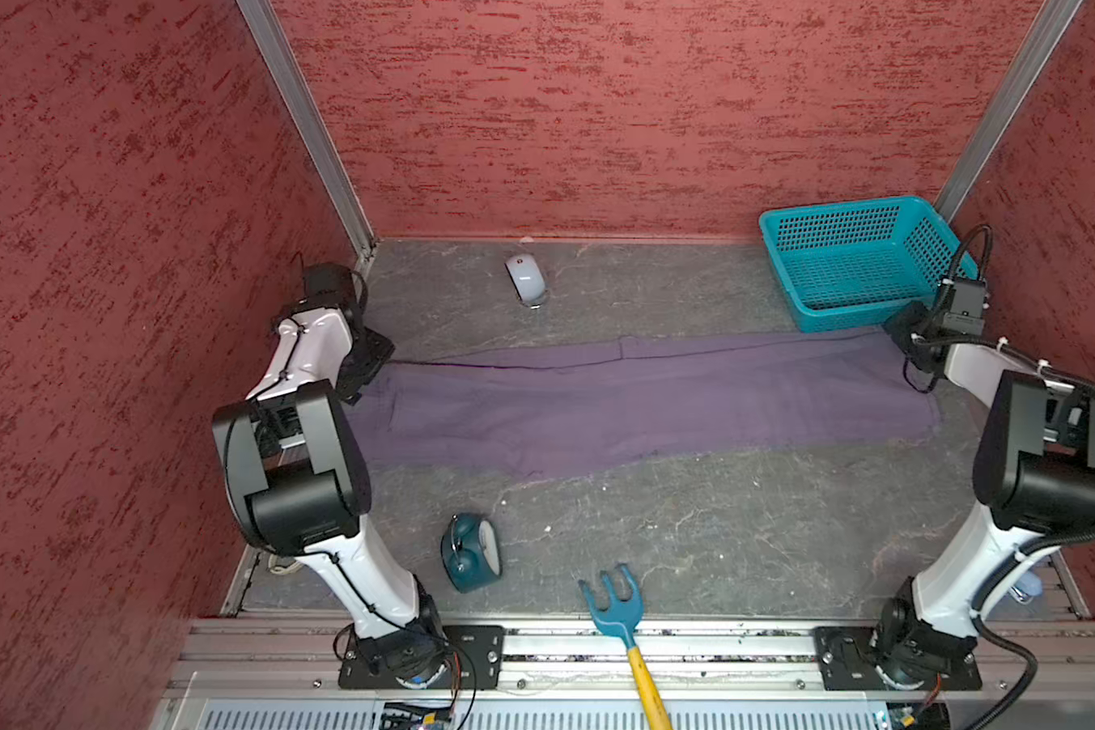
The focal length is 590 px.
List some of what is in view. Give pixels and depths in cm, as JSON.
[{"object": "blue garden fork yellow handle", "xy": [622, 618], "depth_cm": 76.6}, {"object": "white computer mouse", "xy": [523, 269], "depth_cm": 107.6}, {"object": "teal tape dispenser", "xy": [472, 557], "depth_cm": 76.4}]
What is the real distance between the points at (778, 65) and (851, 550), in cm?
75.9
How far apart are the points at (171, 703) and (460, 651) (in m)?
0.35
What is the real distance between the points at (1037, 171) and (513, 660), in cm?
108.1
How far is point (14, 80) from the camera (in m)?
0.55
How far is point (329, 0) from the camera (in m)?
0.89
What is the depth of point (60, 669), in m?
0.59
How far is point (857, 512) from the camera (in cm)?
88.3
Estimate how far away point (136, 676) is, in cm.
68.8
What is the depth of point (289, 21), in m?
0.92
